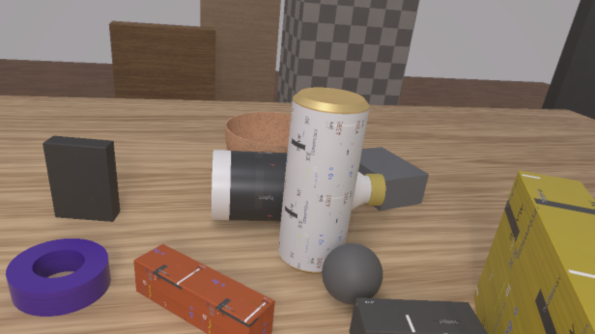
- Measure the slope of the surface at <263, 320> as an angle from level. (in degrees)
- Around 89 degrees
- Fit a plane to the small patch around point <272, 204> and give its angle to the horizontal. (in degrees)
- Around 87 degrees
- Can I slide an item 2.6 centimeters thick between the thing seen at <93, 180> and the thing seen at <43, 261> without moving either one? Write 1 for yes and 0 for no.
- 1
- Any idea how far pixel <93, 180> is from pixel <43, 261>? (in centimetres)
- Around 8.4 centimeters
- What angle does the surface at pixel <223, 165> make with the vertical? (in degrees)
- Around 59 degrees
